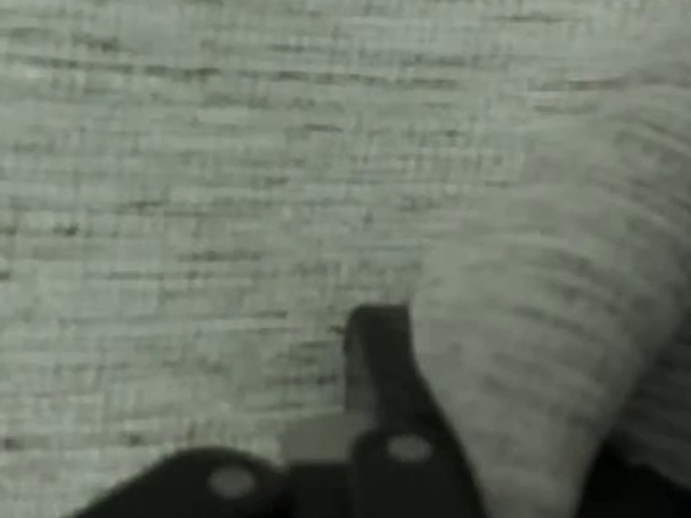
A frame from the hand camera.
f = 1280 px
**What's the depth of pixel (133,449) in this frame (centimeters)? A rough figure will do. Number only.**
16

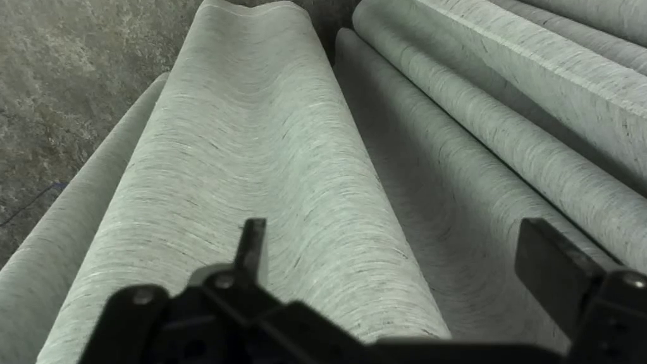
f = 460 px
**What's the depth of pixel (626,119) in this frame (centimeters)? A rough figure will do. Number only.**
34

